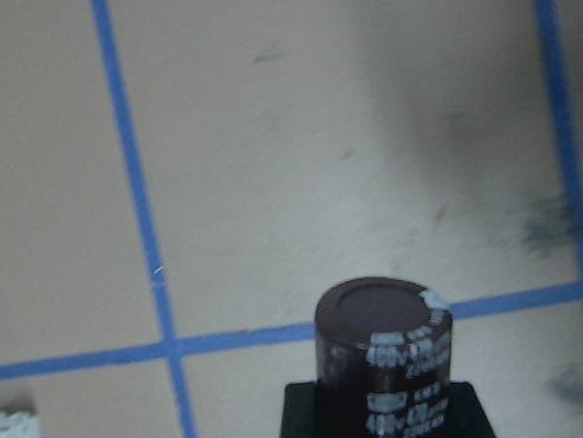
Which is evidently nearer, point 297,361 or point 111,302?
point 297,361

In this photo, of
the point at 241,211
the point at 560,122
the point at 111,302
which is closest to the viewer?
the point at 560,122

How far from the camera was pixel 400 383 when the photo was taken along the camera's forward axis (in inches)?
5.28

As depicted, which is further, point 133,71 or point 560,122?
point 133,71

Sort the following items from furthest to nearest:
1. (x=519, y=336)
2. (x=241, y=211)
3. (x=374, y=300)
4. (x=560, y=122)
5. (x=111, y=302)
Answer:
(x=111, y=302) → (x=241, y=211) → (x=519, y=336) → (x=560, y=122) → (x=374, y=300)

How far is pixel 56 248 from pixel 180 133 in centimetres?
11.0

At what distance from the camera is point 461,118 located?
1.088 ft

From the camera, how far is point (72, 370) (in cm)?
41.5

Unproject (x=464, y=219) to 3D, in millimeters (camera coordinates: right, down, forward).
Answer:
(93, 0, 339)

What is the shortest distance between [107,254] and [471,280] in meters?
0.216

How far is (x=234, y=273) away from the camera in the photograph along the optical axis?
37.8cm

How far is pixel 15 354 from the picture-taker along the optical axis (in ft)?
1.391

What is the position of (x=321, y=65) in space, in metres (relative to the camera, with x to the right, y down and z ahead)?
(0.017, -0.084, 0.347)

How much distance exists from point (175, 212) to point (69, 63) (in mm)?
109

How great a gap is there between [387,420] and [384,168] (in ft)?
0.732

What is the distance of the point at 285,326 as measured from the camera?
37.5cm

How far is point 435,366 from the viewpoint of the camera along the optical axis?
13.6 centimetres

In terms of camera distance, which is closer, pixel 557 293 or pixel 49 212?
pixel 557 293

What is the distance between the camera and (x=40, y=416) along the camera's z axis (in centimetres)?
42.6

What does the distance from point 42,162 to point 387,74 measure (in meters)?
0.216

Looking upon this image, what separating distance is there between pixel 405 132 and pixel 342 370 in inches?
8.79

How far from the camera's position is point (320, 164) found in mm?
355

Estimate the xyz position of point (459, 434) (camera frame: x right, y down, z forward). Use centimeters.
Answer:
(3.5, 4.5, 13.5)
